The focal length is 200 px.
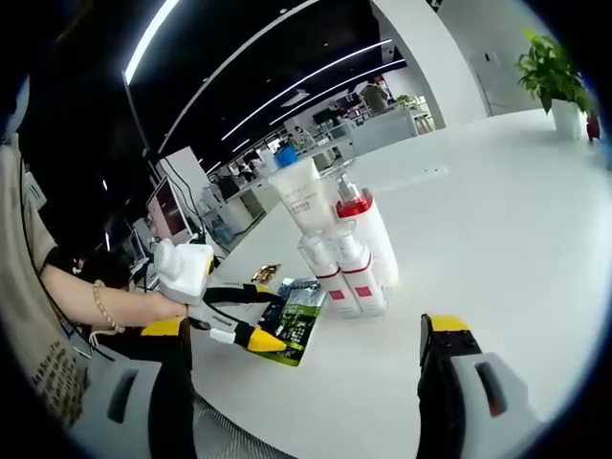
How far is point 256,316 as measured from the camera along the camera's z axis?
0.326 meters

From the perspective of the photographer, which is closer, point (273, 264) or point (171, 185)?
point (273, 264)

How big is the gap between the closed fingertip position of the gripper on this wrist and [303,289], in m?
0.205

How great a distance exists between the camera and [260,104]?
4.068 m

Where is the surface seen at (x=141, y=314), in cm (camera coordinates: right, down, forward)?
(-22.4, 11.7, 18.9)

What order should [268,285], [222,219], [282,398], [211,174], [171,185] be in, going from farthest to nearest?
[211,174] > [222,219] > [171,185] > [268,285] > [282,398]

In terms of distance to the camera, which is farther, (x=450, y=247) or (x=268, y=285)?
(x=268, y=285)

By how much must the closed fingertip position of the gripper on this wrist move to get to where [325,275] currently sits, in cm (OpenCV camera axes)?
(1.0, -0.8, 7.1)

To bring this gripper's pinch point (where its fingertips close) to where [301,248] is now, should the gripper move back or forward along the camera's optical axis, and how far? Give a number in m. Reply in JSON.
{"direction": "forward", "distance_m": 0.069}

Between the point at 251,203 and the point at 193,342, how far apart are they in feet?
12.023

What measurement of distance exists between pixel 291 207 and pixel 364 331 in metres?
0.169

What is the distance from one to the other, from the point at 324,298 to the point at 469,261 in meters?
0.211

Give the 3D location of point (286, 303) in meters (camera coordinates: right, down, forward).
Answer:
(-0.030, 0.123, 0.313)

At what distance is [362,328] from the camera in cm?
20.9

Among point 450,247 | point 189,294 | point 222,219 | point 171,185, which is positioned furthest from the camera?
point 222,219

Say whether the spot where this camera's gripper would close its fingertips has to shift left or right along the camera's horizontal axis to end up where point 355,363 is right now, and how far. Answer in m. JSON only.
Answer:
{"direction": "right", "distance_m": 0.042}

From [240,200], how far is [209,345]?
12.070 feet

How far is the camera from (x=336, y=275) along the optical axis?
196mm

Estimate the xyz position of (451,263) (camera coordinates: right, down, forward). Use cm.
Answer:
(19.0, 4.5, 20.7)

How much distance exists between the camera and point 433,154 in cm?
53.8

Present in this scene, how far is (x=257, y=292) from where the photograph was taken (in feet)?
1.004

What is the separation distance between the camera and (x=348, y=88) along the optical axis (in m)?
4.205

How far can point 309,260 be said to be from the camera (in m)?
0.200

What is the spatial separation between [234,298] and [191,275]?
10.0cm

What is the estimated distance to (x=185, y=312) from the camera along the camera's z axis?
21.2 cm

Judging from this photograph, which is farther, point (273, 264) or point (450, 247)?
point (273, 264)

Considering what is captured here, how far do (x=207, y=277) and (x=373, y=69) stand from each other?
5749 mm
